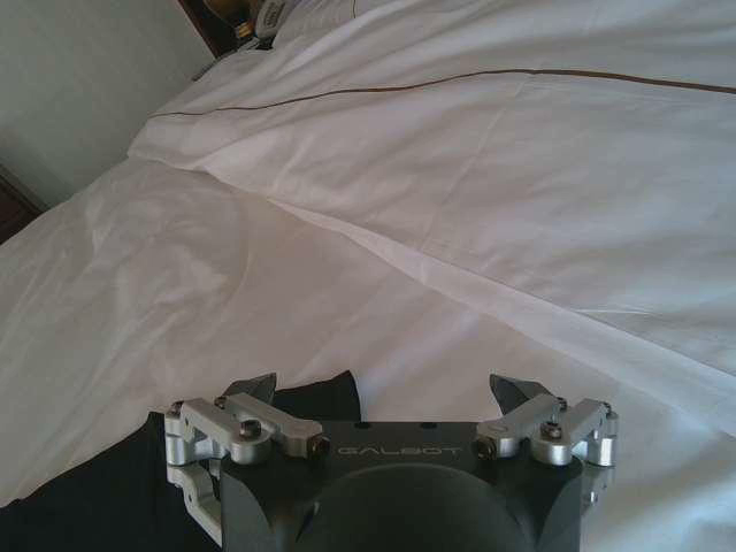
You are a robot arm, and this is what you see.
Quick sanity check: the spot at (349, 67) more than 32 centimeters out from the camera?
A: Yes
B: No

A

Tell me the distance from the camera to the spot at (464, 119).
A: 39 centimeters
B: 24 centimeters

A

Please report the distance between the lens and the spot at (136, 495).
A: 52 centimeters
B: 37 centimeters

B

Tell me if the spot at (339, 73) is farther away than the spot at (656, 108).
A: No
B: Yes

B

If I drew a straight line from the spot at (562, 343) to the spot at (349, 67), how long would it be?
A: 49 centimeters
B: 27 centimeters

A

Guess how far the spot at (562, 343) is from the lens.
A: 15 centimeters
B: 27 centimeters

B

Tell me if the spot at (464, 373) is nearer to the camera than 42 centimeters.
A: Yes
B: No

A

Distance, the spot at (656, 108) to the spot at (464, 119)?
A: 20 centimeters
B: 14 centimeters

B

